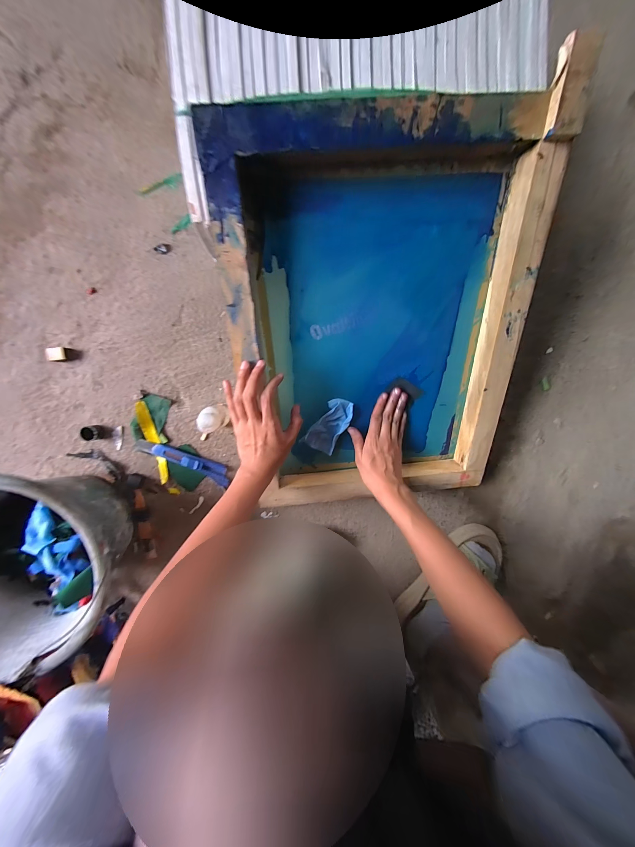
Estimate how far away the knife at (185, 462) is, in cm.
45.5
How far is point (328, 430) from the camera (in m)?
0.418
